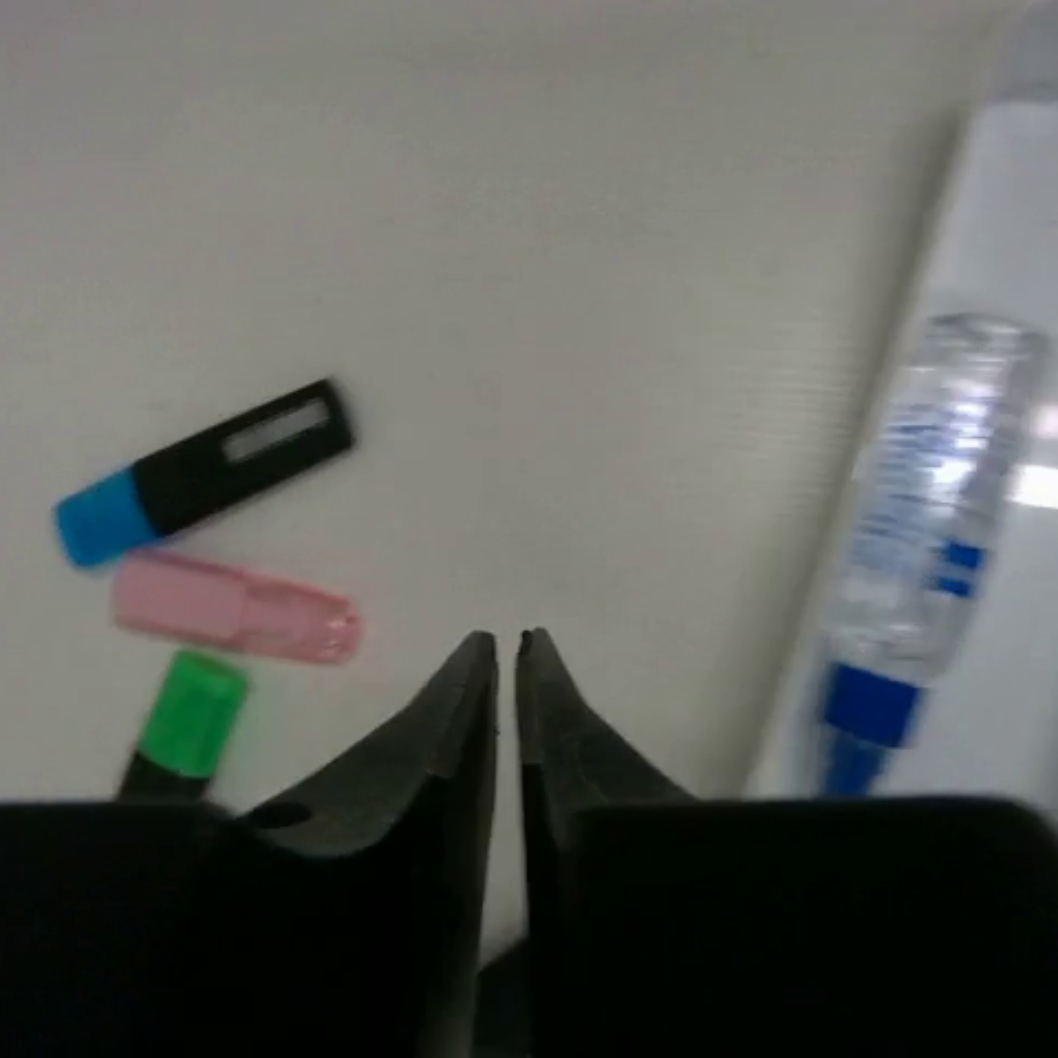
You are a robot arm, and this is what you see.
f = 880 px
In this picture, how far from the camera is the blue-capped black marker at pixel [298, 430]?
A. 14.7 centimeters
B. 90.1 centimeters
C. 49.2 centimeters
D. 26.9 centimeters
D
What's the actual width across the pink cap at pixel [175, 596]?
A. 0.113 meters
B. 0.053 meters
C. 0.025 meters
C
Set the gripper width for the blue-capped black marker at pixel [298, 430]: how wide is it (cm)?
2.5 centimeters
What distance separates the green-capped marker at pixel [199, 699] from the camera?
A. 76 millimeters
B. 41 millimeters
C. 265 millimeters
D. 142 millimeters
C
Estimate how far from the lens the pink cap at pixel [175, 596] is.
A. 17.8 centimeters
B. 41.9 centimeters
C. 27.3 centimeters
C
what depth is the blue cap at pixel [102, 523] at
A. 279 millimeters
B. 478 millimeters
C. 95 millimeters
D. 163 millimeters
A
